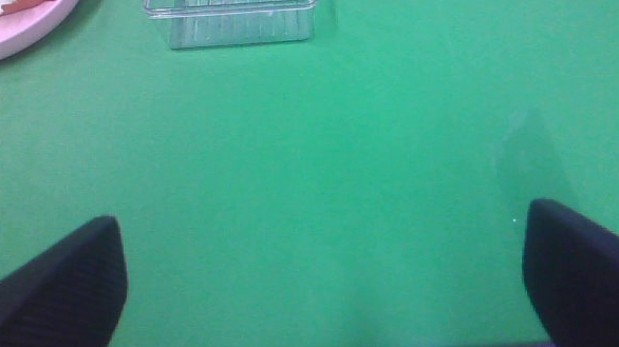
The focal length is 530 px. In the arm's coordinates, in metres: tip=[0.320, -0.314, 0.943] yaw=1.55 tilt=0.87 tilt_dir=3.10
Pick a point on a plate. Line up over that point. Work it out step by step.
Plate: at (4, 36)
Where the gripper would land: (298, 342)
Gap right in the picture ~ -0.242 m
Gap up in the picture ~ 0.234 m
Picture right, in the arm's axes = (cos(yaw), sin(yaw)) = (cos(1.55), sin(1.55)) = (0.021, 1.000)
Picture up, in the arm's axes = (-sin(yaw), cos(yaw)) = (-1.000, 0.021)
Move = gap right * picture right + gap up * picture up = -0.242 * (0.021, 1.000) + 0.234 * (-1.000, 0.021) = (-0.239, -0.237) m
New position = tip + move = (0.320, -0.314) + (-0.239, -0.237) = (0.081, -0.551) m
Length of the move = sqrt((-0.239)**2 + (-0.237)**2) = 0.337 m
Lined up already (within 0.02 m)? 0.337 >= 0.02, so no
